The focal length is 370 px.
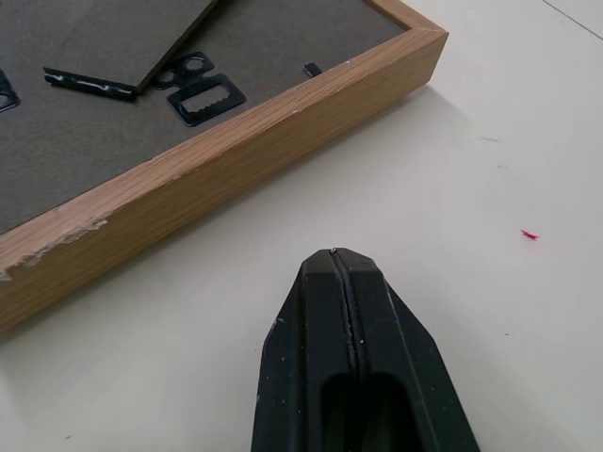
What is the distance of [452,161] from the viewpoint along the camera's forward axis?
0.448ft

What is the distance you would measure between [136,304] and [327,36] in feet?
0.381

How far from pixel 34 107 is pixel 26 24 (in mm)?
53

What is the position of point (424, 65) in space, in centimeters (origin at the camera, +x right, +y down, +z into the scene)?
(4.8, -6.1, 13.9)

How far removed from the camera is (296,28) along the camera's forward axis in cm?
14.4

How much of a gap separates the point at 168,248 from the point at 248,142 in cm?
4.0

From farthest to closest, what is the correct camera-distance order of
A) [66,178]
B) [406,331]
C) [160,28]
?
[160,28] > [66,178] > [406,331]

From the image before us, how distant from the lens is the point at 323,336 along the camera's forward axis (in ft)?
0.206

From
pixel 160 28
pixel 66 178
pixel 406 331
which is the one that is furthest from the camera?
pixel 160 28

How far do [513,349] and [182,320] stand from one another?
0.093m

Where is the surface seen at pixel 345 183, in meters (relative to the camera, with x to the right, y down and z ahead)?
(0.017, -0.015, 0.129)

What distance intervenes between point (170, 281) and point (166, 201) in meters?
0.023

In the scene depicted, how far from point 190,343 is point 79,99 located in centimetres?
8.6

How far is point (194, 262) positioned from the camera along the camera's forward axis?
0.364 ft

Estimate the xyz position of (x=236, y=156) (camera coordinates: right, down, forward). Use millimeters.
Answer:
(-18, -21, 111)

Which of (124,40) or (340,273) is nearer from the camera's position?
(340,273)

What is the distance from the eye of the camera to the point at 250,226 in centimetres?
11.8

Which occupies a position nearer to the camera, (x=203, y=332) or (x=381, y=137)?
(x=203, y=332)

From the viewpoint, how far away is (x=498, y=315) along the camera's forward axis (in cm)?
10.7

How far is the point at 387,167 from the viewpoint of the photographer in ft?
0.439

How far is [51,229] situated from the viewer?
0.096 meters

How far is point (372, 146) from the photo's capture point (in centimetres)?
13.8
